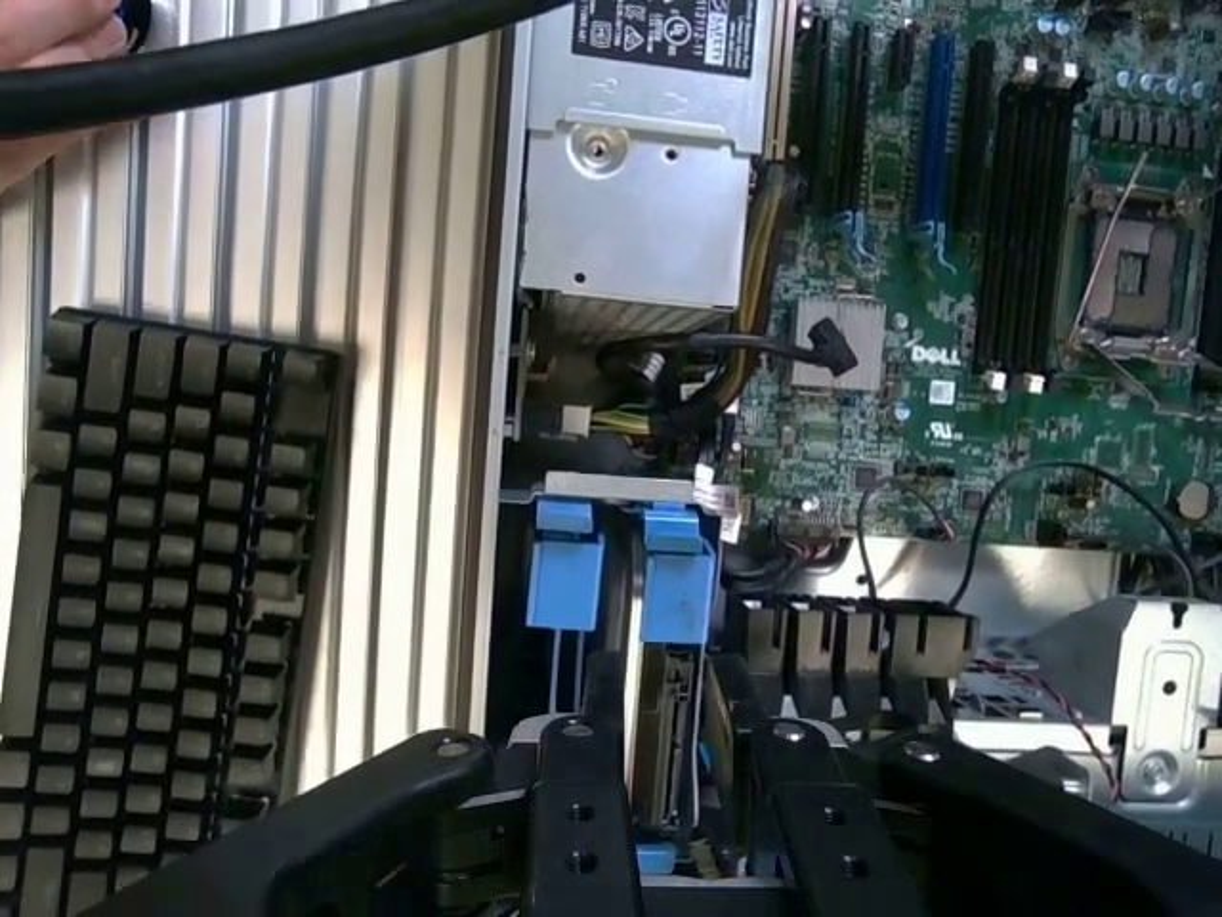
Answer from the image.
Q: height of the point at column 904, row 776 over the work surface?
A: about 28.1 cm
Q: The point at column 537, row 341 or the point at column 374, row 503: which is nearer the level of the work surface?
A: the point at column 374, row 503
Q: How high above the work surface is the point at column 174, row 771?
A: about 2.9 cm
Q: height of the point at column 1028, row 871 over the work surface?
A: about 29.5 cm
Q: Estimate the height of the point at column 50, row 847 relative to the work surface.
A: about 3.0 cm
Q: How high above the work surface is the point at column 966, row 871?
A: about 28.8 cm
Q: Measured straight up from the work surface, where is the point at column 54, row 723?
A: about 3.0 cm
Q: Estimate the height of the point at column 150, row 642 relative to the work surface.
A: about 3.1 cm
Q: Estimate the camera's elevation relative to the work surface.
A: about 37.7 cm
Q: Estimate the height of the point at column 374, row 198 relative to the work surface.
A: about 0.0 cm
